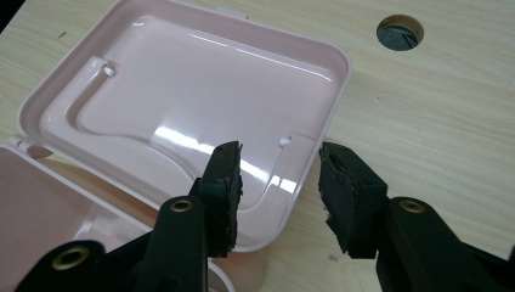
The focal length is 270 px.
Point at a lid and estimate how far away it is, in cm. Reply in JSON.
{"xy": [182, 79], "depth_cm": 22.4}
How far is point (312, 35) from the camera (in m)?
0.313
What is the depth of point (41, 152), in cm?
18.5
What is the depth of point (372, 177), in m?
0.074
